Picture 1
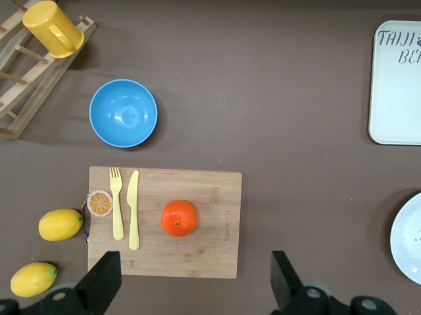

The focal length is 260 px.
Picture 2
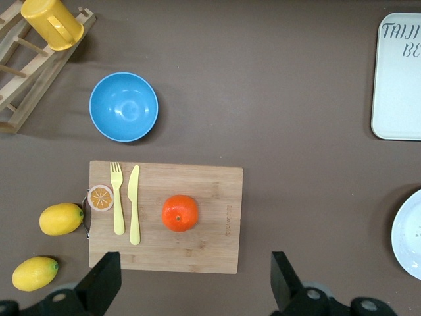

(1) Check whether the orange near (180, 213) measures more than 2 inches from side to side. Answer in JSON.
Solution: {"answer": true}
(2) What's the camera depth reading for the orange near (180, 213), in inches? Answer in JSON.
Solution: {"answer_in": 19.5}
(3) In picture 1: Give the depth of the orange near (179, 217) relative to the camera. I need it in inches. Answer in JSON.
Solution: {"answer_in": 19.6}
